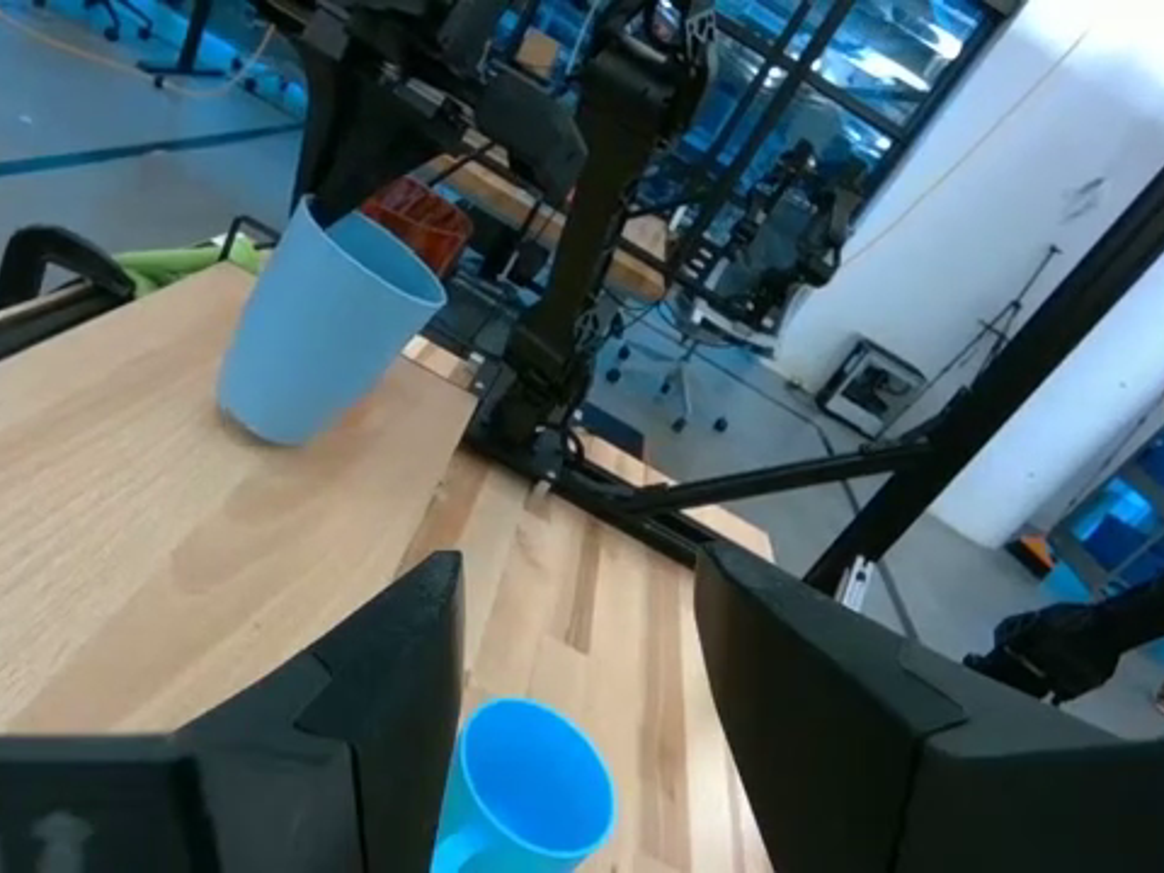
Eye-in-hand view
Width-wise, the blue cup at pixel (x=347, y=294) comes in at 7 cm.
